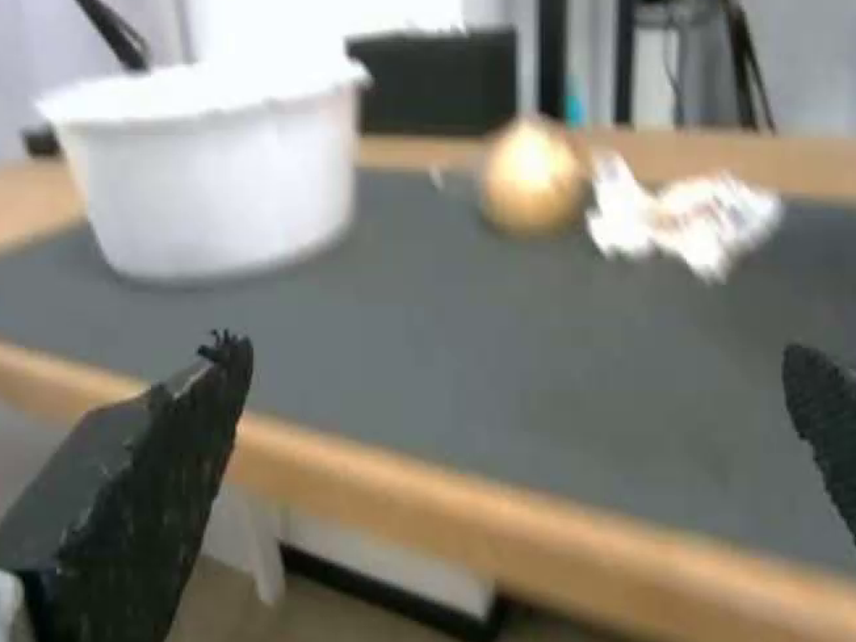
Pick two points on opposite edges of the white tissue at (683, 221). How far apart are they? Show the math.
Physical size ≈ 12.5 cm
Opposite edges: (596, 206), (768, 236)
Apparent size = √((768 - 596)² + (236 - 206)²) = 175 px
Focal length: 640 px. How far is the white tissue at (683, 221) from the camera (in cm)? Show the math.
Distance from the camera = focal length · physical size / apparent size = 640 · 12.5 / 175 = 45.7 cm
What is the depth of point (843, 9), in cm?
253.9
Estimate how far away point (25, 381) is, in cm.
37.1
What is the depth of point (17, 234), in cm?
55.5
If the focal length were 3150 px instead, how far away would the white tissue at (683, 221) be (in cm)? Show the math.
Distance from the camera = focal length · physical size / apparent size = 3150 · 12.5 / 175 = 225.0 cm
